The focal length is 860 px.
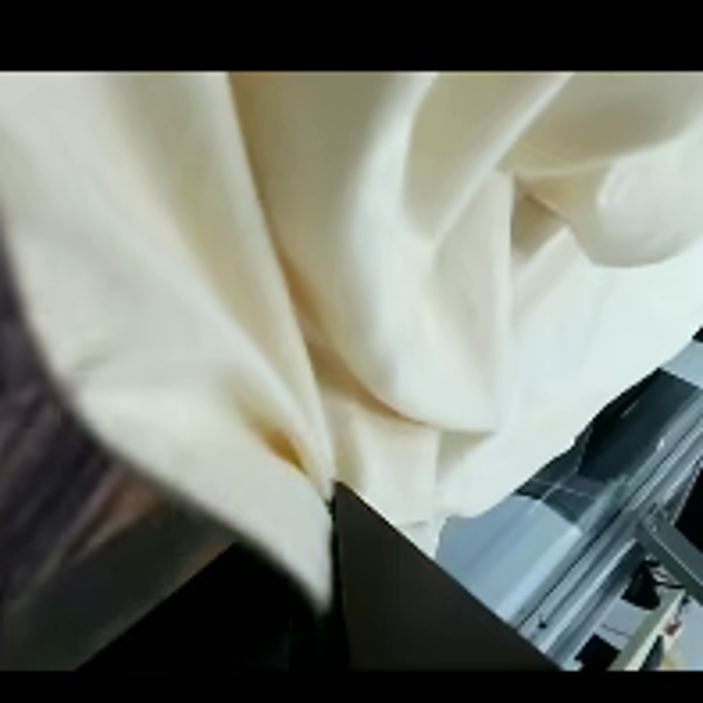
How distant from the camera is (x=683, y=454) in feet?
2.46

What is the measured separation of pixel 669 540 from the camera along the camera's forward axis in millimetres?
676

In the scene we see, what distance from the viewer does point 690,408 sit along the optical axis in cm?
67.9

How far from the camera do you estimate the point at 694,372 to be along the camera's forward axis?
678mm

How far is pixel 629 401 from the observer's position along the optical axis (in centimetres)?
63.1

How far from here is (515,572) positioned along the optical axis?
51.8 cm

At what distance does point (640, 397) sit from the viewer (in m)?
0.62

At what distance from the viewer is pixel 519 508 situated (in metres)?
0.53
